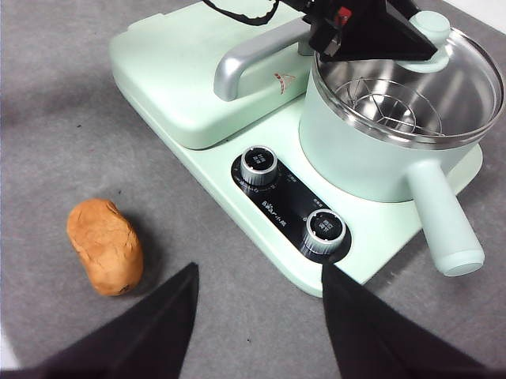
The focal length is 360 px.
The length of the potato is what?
a) 16.6 cm
b) 9.0 cm
c) 56.4 cm
d) 30.6 cm
-> b) 9.0 cm
What distance is the potato from the camera at?
a) 30.1 cm
b) 44.8 cm
-> a) 30.1 cm
If you measured straight from the steamer near (x=356, y=158) to the potato near (x=105, y=245) with a ruler, what would you get?
a) 12.9 cm
b) 22.2 cm
-> b) 22.2 cm
